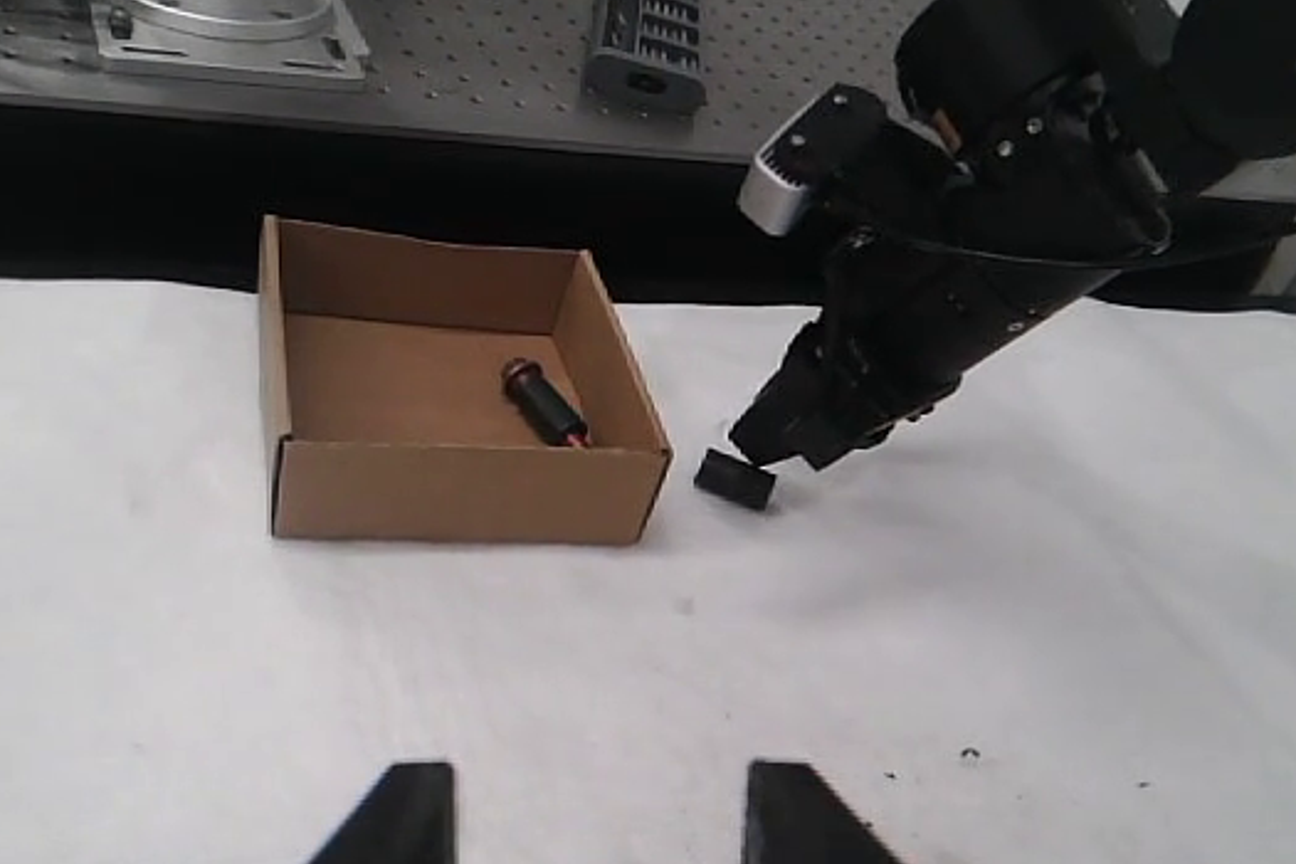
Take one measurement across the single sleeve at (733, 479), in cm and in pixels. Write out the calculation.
Real size ~ 3.4 cm
Edge pixels: (700, 466), (771, 495)
Apparent size = sqrt((771 - 700)**2 + (495 - 466)**2) = 77 px
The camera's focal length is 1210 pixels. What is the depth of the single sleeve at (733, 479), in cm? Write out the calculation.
Depth = focal length * real size / apparent size = 1210 * 3.4 / 77 = 53.4 cm
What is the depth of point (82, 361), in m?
0.505
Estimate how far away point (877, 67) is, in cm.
85.7
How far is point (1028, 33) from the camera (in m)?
0.398
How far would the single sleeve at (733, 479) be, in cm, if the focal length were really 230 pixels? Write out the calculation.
Depth = focal length * real size / apparent size = 230 * 3.4 / 77 = 10.2 cm
